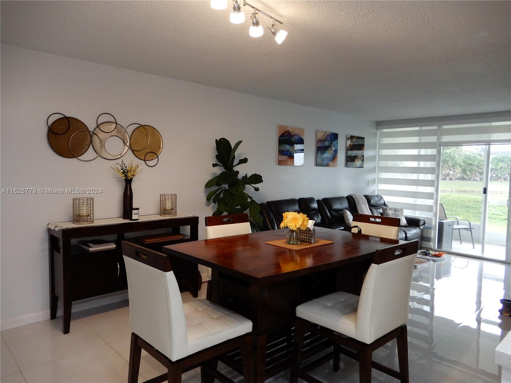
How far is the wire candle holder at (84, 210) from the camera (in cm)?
331.8
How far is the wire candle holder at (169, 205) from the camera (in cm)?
399.2
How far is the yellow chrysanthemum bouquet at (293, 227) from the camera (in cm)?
257.2
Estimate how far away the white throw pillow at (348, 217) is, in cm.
592.6
